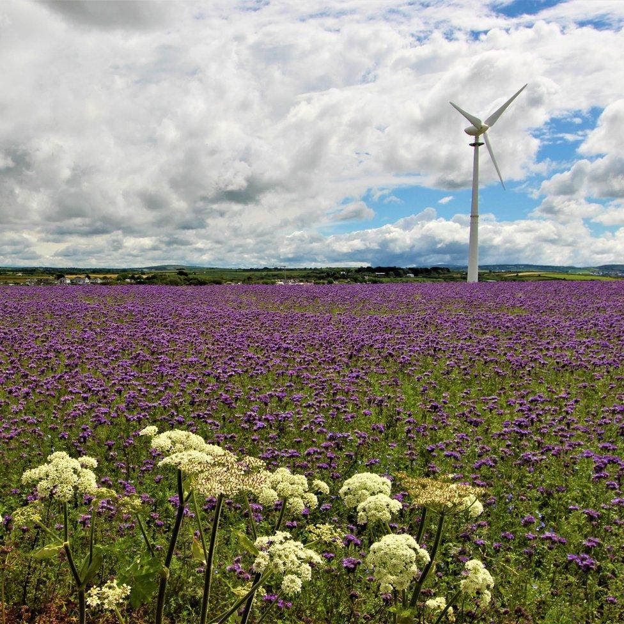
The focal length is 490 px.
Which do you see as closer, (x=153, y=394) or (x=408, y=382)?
(x=153, y=394)

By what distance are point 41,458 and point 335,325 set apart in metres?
13.5

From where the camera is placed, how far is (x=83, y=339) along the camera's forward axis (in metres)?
15.9

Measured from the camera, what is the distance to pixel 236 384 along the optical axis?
11805mm

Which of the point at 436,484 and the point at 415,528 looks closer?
the point at 436,484

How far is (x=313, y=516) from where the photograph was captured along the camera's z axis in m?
6.27

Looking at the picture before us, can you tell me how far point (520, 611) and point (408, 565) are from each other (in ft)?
7.51

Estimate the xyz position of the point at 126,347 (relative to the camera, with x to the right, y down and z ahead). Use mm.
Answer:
(-5518, 1058, 14664)

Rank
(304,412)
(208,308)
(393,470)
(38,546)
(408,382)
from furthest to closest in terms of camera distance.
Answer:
(208,308), (408,382), (304,412), (393,470), (38,546)

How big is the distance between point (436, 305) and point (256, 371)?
54.9ft

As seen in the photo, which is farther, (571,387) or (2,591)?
(571,387)

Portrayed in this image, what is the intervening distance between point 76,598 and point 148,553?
28.7 inches

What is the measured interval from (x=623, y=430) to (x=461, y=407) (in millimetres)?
2910

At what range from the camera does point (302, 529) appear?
6.07 meters

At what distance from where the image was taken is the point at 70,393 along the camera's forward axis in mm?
10781

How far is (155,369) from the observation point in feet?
40.4

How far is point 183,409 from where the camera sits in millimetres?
10039

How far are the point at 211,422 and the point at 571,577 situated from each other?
576cm

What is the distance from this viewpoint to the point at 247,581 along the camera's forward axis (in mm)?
4711

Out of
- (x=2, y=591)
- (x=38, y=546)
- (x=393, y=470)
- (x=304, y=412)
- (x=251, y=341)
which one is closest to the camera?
(x=2, y=591)

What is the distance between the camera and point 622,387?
12.0 m

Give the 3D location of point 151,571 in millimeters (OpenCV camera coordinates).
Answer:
(-865, 1400, 2656)

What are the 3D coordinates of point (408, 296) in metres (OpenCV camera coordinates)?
(6.20, -1.01, 31.67)
